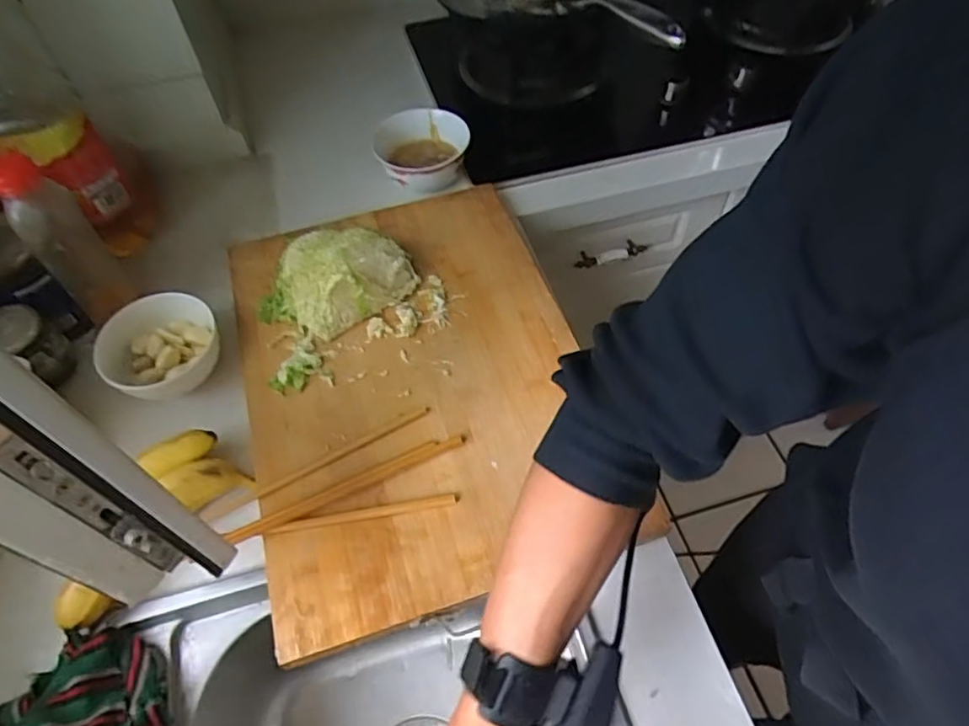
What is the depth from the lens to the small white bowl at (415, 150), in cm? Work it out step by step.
Edge pixels: (372, 144), (469, 144)
True size across the line of sight ≈ 12.5 cm
Apparent size = 469 - 372 = 97 px
Focal length ≈ 620 px
Depth = focal length × true size / apparent size = 620 × 12.5 / 97 = 79.9 cm
